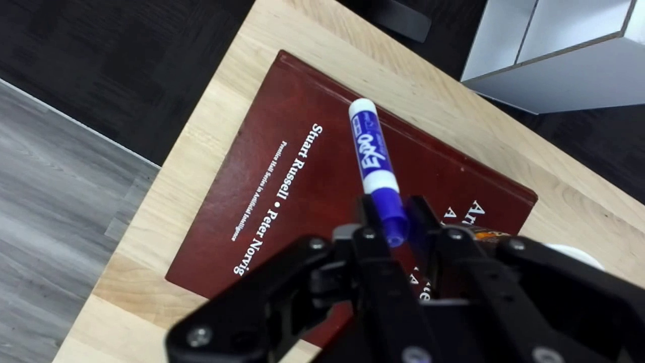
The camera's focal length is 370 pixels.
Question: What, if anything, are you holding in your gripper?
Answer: I'm holding a purple and white Expo marker.

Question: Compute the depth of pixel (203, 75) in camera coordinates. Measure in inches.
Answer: about 44.4 inches

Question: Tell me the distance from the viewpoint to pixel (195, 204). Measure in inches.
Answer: about 12.5 inches

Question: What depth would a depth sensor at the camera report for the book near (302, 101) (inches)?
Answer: about 11.0 inches

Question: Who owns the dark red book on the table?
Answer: I can't tell from the photo.

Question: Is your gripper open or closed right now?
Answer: My gripper is closed around something.

